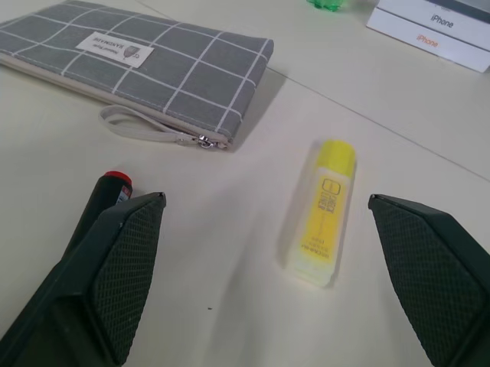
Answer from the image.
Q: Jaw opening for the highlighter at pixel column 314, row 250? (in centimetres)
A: 2.6 cm
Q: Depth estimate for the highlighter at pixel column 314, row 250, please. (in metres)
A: 0.167 m
